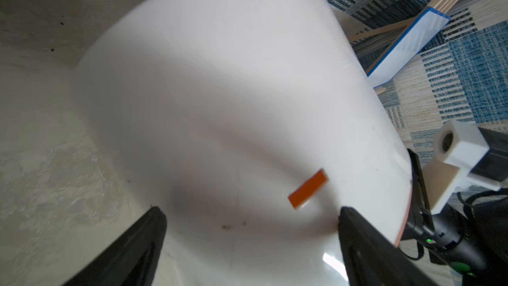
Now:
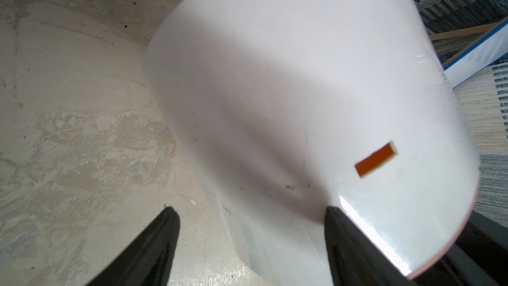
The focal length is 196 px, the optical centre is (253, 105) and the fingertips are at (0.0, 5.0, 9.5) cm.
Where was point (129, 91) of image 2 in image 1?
[63, 121]
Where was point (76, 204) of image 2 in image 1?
out of view
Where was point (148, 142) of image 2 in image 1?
[92, 175]
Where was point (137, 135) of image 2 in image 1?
[77, 170]
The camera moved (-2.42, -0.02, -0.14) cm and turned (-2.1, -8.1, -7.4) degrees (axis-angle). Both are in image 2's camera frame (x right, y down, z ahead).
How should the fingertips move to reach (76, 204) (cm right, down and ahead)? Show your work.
In image 1: out of view, so can't triangulate
Depth by eye ≈ 21.4 cm
Right of the camera ≈ -19.4 cm
Down from the camera ≈ 10.2 cm
Offset = (right, down, depth) - fingertips = (-19.4, 10.2, 21.4) - (0.0, 5.0, 9.5) = (-19.4, 5.2, 11.9) cm
If I closed now, would that point be between the fingertips? no
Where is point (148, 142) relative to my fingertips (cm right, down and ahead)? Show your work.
In image 1: (92, 175)
Lens distortion: small
With the camera's turn undone = (92, 175) rotated by (2.1, 8.1, 7.4) degrees = (129, 143)
Parallax in x = 129 - 148 = -19 px
Pixels from centre = 129 - 253 = -124 px
Depth = (focal length · move right - pixels from centre · move ahead) / parallax = (196 · (-2.42) - (-124) · (-0.14)) / (-19) = (-474.32 - 17.36) / (-19) = -491.68 / (-19) = 25.9 cm
Right of the camera ≈ -13.9 cm
Down from the camera ≈ 4.5 cm
Offset = (right, down, depth) - fingertips = (-13.9, 4.5, 25.9) - (0.0, 5.0, 9.5) = (-13.9, -0.5, 16.4) cm
If I closed now, would that point be between the fingertips? no
